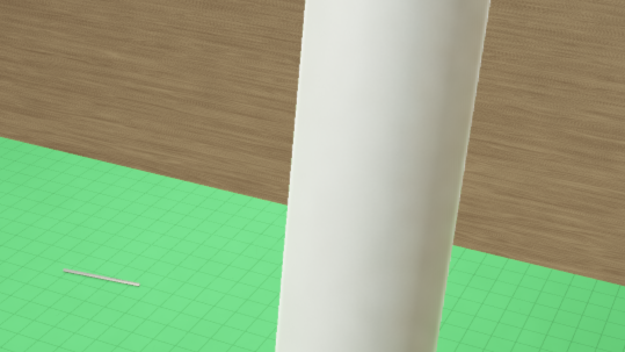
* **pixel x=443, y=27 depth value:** 31.4 cm
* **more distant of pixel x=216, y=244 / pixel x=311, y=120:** pixel x=216, y=244
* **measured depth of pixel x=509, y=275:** 95.0 cm
